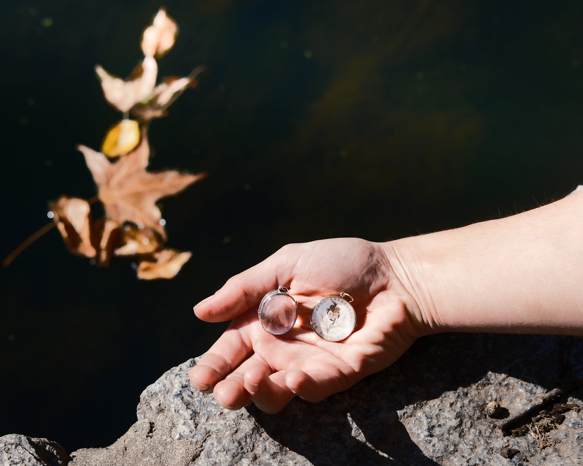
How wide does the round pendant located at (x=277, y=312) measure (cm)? 2.3
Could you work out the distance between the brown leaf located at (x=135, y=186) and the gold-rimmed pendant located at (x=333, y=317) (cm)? 20.1
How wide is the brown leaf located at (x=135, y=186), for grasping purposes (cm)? 8.2
